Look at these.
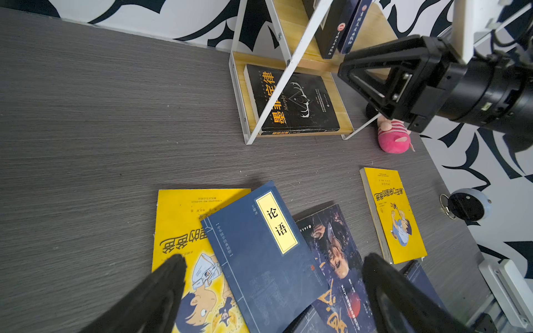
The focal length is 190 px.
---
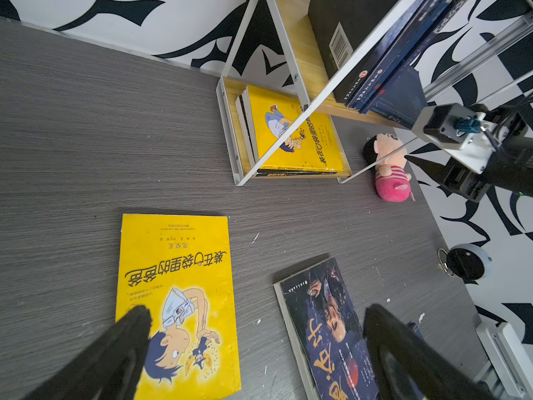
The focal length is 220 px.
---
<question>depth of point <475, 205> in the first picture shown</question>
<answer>The depth of point <475, 205> in the first picture shown is 0.520 m.</answer>
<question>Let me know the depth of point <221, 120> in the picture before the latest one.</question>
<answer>Point <221, 120> in the picture before the latest one sits 0.382 m from the camera.</answer>
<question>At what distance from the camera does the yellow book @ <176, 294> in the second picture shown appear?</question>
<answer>The yellow book @ <176, 294> in the second picture shown appears at a camera distance of 0.283 m.</answer>
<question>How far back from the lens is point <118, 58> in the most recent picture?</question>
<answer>The depth of point <118, 58> in the most recent picture is 0.360 m.</answer>
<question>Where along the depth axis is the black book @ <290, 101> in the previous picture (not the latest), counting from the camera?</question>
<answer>From the look of it, the black book @ <290, 101> in the previous picture (not the latest) is 0.409 m from the camera.</answer>
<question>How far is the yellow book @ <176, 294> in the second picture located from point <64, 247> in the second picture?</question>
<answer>Measured in 3D, the distance from the yellow book @ <176, 294> in the second picture to point <64, 247> in the second picture is 0.138 m.</answer>
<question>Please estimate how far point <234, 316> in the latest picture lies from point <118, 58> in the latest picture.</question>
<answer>The distance separating point <234, 316> in the latest picture and point <118, 58> in the latest picture is roughly 0.431 m.</answer>
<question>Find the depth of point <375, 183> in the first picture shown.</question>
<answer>The depth at point <375, 183> in the first picture shown is 0.480 m.</answer>
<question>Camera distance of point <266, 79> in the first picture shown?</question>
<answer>Measured from the camera, point <266, 79> in the first picture shown is 0.398 m away.</answer>
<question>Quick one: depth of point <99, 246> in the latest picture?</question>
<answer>Point <99, 246> in the latest picture has a depth from the camera of 0.267 m.</answer>
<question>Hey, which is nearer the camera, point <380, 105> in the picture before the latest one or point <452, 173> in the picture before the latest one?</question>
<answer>Looking at point <380, 105> in the picture before the latest one and point <452, 173> in the picture before the latest one, the camera sits closer to point <380, 105> in the picture before the latest one.</answer>
